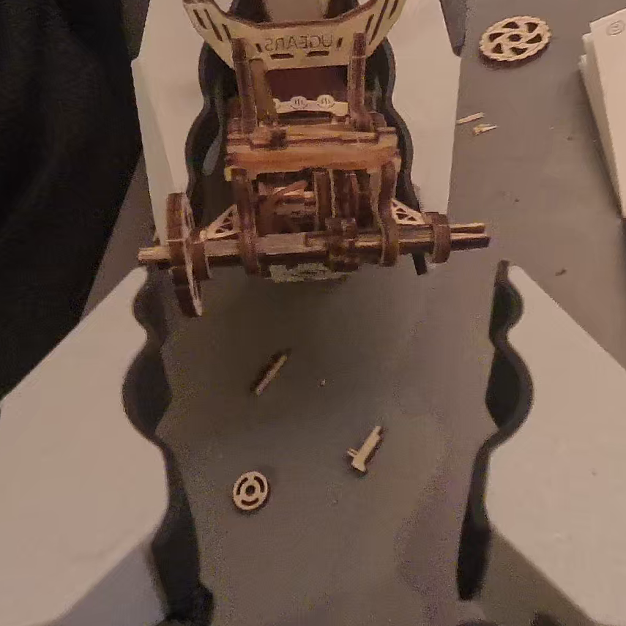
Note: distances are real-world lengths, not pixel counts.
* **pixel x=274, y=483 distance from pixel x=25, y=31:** 25.1 cm
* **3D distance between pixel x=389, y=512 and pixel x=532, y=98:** 19.1 cm
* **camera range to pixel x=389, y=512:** 18.6 cm
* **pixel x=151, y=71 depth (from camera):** 17.3 cm
